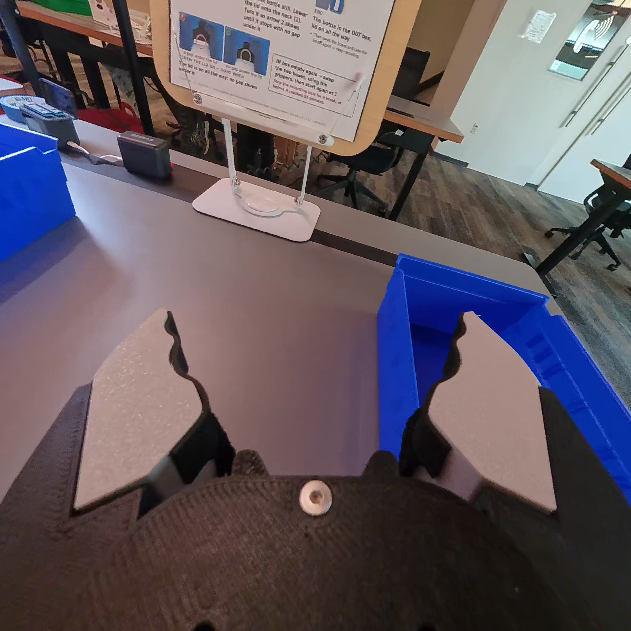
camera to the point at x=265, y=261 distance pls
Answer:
431 millimeters
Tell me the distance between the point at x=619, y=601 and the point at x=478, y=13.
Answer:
5949 millimeters
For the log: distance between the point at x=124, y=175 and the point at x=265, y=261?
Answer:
342 millimeters
